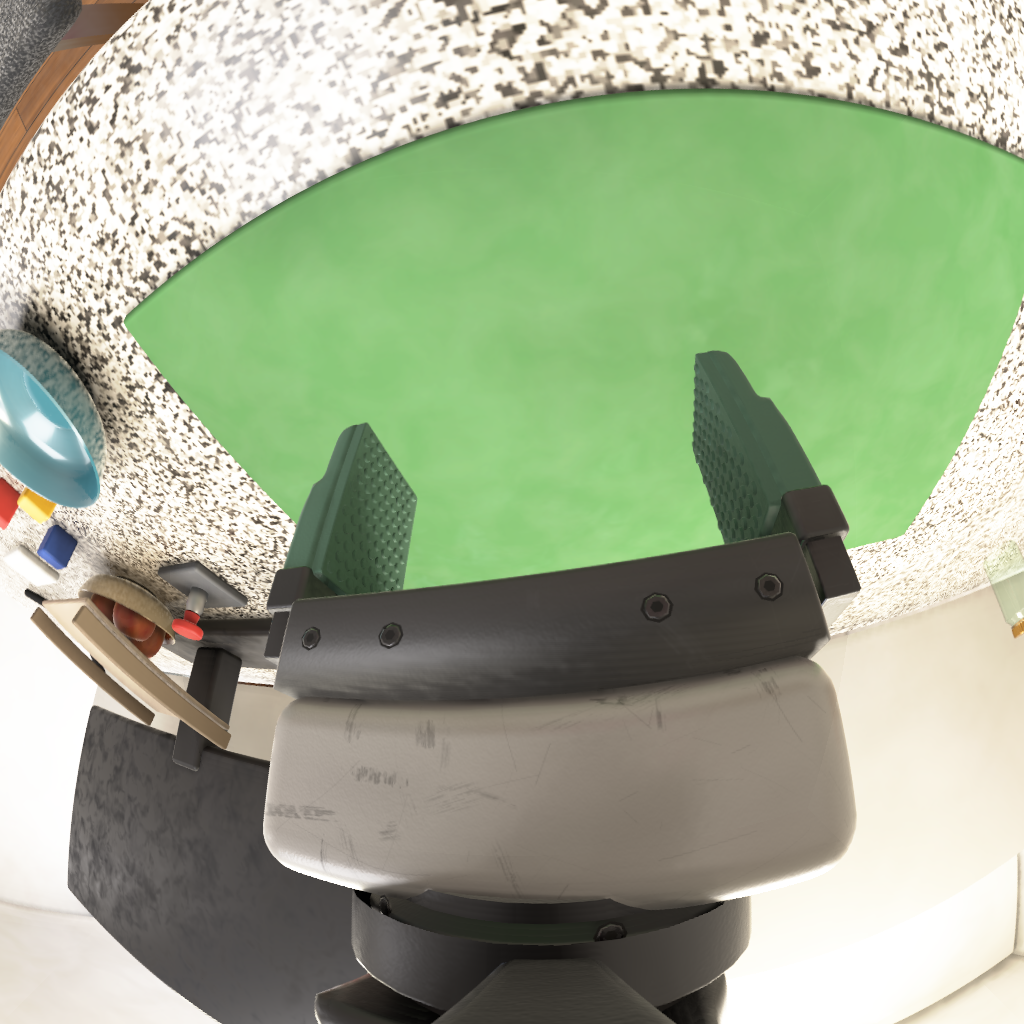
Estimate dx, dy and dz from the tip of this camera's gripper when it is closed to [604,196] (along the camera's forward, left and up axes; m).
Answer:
(0.025, -0.033, 0.114)

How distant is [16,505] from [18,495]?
14 mm

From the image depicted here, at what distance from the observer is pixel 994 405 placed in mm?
217

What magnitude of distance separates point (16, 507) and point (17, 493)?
0.064 ft

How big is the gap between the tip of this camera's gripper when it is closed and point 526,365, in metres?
0.115

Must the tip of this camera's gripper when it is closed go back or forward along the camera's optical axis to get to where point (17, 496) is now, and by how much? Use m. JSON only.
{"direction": "forward", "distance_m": 0.188}

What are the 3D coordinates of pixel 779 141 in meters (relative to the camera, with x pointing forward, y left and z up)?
(0.118, -0.119, 0.165)

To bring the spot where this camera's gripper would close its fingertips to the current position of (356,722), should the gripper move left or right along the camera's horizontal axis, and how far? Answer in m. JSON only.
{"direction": "left", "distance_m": 0.032}

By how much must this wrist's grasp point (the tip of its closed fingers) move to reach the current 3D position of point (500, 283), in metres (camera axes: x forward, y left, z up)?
(0.062, 0.013, 0.086)

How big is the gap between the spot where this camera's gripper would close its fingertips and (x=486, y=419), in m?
0.138

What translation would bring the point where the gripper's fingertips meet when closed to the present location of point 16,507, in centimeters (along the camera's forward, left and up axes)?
(18.6, 67.7, -1.8)

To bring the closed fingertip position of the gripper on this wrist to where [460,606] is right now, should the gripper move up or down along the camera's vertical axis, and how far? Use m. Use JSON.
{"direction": "down", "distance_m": 0.039}

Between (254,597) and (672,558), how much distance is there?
1.891 feet

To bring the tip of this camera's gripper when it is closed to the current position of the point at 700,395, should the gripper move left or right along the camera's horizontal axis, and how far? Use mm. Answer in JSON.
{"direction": "right", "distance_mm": 43}

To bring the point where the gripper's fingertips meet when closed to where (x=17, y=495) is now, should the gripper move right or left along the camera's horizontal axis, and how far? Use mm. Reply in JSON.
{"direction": "left", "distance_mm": 679}

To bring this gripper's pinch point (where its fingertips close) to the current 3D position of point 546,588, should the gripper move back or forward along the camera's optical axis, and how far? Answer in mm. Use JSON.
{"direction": "back", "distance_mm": 61}

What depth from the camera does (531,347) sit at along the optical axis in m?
0.220

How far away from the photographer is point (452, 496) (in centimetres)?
31.9

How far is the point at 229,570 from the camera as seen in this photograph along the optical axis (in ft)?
1.458

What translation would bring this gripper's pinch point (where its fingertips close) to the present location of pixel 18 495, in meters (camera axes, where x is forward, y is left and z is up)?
(0.190, 0.678, -0.001)
